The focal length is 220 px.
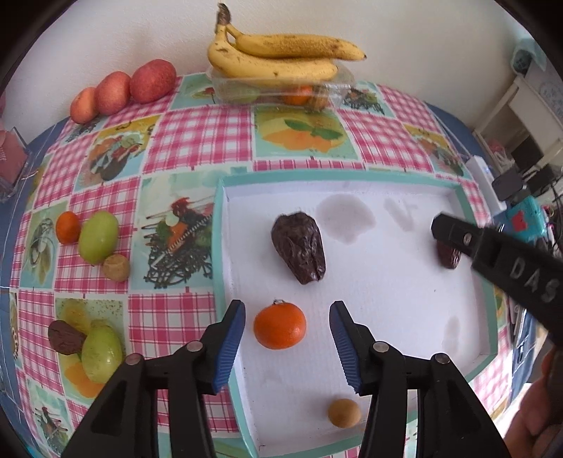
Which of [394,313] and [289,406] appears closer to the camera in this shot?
[289,406]

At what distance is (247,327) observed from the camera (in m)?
0.16

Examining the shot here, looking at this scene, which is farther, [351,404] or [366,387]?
[351,404]

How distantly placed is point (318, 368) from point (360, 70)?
0.48m

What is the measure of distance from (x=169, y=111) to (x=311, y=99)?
0.20 meters

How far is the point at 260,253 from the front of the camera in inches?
6.90

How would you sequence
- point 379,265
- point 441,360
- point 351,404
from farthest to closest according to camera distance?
point 379,265 > point 351,404 > point 441,360

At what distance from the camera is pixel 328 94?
0.688ft

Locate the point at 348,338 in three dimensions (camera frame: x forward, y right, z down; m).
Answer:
(0.084, 0.027, 0.038)

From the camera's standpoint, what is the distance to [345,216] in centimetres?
19.6

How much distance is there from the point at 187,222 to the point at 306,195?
113 millimetres

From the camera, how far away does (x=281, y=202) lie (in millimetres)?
192

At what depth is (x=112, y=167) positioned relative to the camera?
0.605ft

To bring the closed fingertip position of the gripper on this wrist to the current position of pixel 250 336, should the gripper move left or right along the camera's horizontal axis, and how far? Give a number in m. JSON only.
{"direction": "left", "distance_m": 0.027}

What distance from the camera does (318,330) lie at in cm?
16.1

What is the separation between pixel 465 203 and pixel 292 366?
277 millimetres

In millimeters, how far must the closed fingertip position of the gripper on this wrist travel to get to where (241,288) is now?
48

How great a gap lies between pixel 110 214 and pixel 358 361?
0.703 feet

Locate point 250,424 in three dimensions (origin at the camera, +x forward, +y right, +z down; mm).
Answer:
(125, -27, 136)

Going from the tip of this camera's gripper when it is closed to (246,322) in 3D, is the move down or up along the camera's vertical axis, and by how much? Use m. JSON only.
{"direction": "down", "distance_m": 0.022}

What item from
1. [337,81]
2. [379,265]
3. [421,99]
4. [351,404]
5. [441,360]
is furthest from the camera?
[421,99]

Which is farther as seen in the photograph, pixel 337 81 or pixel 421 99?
pixel 421 99

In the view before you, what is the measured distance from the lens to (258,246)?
0.18m

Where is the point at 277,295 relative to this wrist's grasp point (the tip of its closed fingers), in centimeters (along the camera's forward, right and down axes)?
(3.6, -0.6, 0.2)

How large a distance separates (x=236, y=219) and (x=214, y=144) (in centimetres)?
9.7

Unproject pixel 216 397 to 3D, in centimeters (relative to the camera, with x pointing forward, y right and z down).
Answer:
(13.6, -5.4, 11.8)

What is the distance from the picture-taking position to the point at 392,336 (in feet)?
0.54
